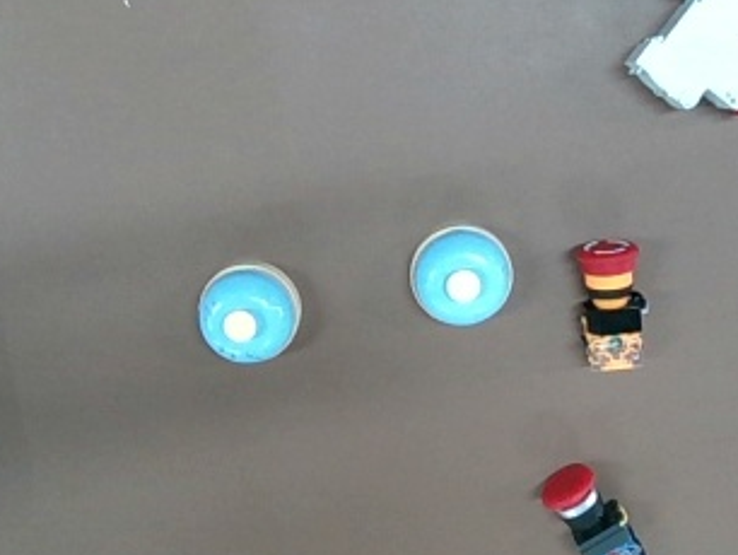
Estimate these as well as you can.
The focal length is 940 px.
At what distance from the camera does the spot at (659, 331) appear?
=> 59.2 centimetres
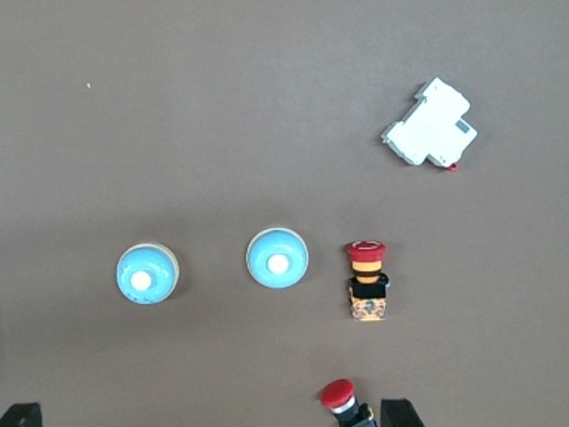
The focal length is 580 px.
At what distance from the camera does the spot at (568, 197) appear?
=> 60.3 centimetres
